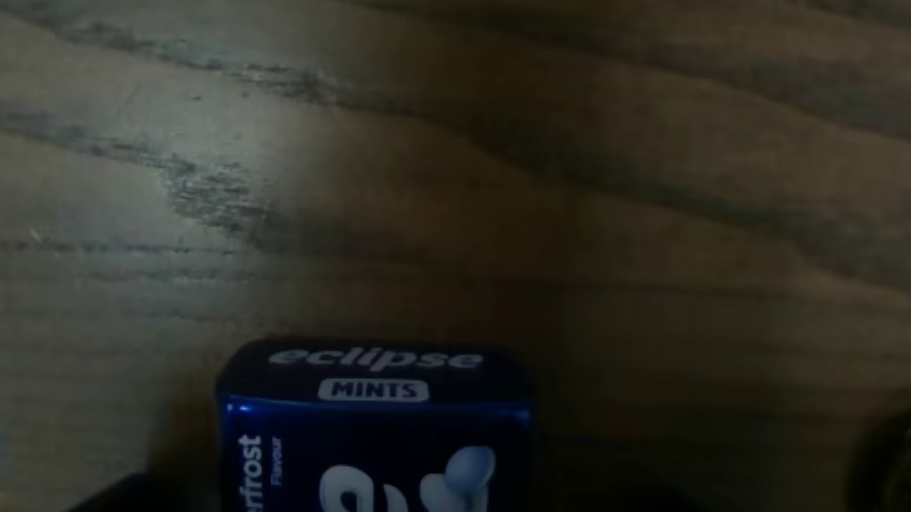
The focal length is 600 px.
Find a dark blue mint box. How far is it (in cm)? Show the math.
Position in the image: (375, 430)
Edges: (224, 480), (524, 480)
Span in pixels = 524 - 224 = 300 px
Physical span ≈ 3.7 cm
Depth = focal length × physical span / span in pixels = 600 × 3.7 / 300 = 7.4 cm
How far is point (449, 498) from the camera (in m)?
0.07
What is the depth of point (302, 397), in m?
0.07
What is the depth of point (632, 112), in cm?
8.5
